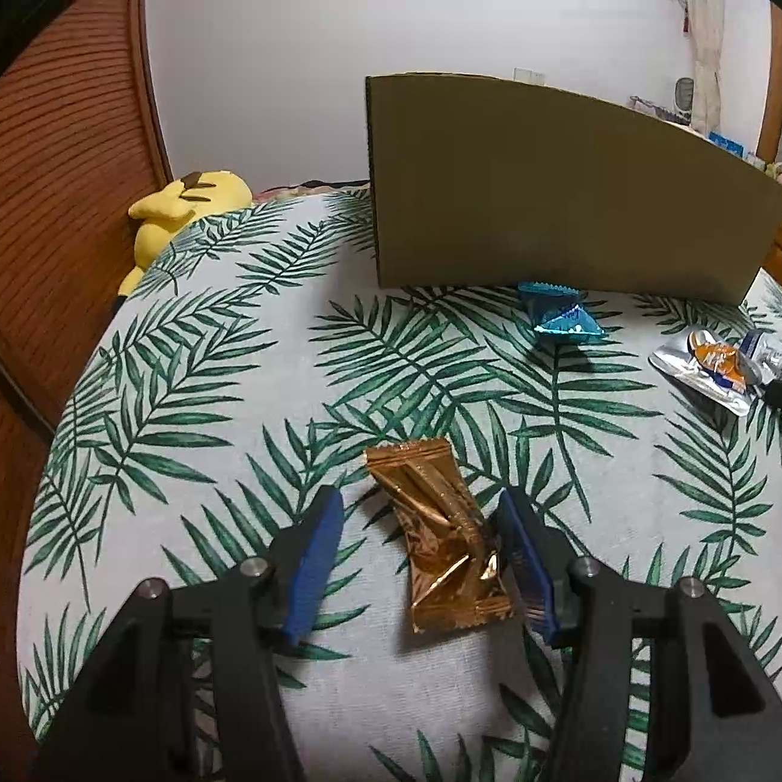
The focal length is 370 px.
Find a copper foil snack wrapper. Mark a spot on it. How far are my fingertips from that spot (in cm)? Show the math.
Where the fingertips would meet: at (421, 495), depth ≈ 13.1 cm
Copper foil snack wrapper: at (443, 535), depth ≈ 10.9 cm
Ahead = object depth - fingertip depth = 10.9 - 13.1 = -2.2 cm
Right of the fingertips ≈ 0.7 cm
Down from the fingertips ≈ 0.7 cm
Distance = √(ahead² + right² + down²) = √((-2.2)² + 0.7² + 0.7²) = 2.4 cm
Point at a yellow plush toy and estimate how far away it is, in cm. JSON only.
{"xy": [184, 205], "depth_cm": 61.7}
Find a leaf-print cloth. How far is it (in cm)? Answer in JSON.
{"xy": [184, 373], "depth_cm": 16.8}
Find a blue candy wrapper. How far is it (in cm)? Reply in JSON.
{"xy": [560, 312], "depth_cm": 17.3}
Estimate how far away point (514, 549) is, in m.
0.10
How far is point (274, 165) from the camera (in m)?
1.54
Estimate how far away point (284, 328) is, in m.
0.19
